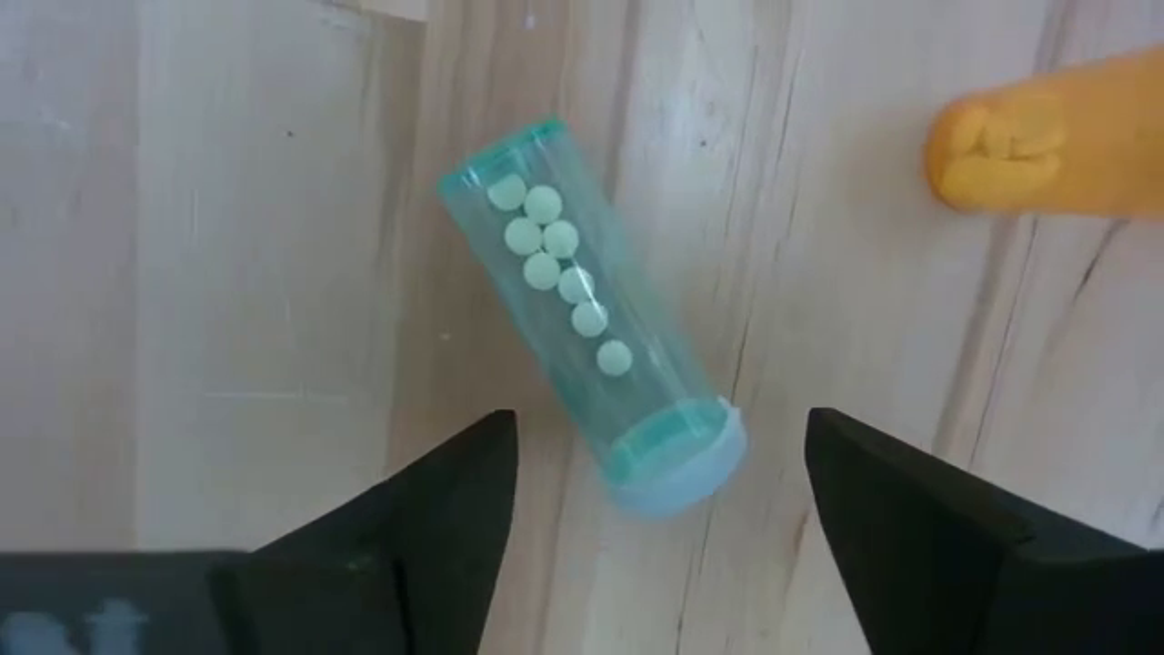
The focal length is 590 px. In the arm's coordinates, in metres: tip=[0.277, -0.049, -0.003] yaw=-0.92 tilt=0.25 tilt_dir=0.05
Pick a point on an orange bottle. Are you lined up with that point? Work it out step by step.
Orange bottle: pixel (1044, 144)
Spot straight below the gripper: (631, 414)
Offset right in the picture ≈ 0.060 m
Offset up in the picture ≈ 0.050 m
Picture right, in the arm's axes = (cos(yaw), sin(yaw)) = (cos(-0.92), sin(-0.92)) = (0.606, -0.796)
Picture up, in the arm's axes = (-sin(yaw), cos(yaw)) = (0.796, 0.606)
Move = offset right * picture right + offset up * picture up = 0.060 * (0.606, -0.796) + 0.050 * (0.796, 0.606) = (0.076, -0.017) m
Goal = tip + move = (0.277, -0.049) + (0.076, -0.017) = (0.353, -0.066) m
Distance to move = sqrt(0.076^2 + (-0.017)^2) = 0.078 m
Lined up (within 0.02 m)? 0.078 >= 0.02, so no
